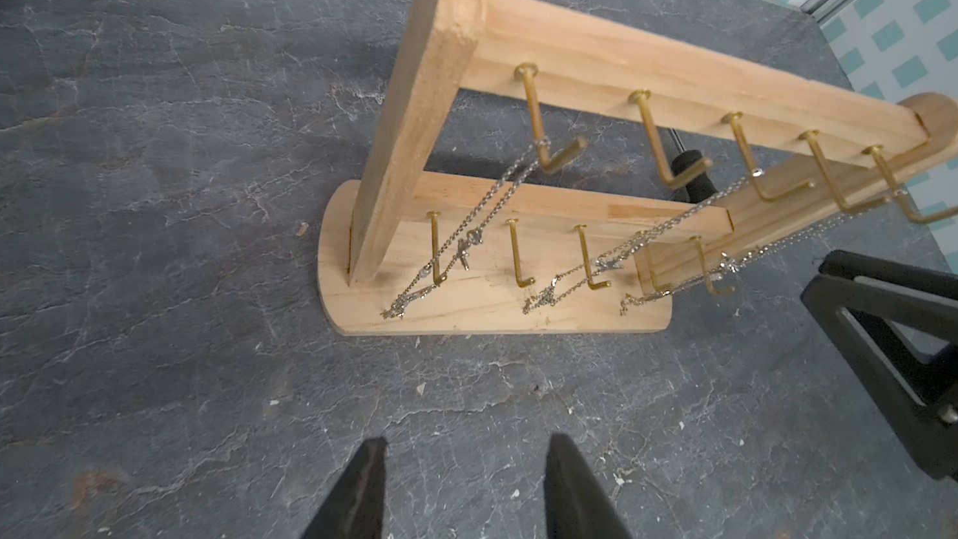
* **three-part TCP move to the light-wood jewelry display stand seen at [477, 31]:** right: 0.3 cm, up: 8.0 cm, forward: 4.6 cm
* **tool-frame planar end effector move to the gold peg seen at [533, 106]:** right: 2.0 cm, up: 5.9 cm
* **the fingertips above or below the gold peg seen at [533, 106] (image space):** below
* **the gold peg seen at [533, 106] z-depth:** 12.7 cm
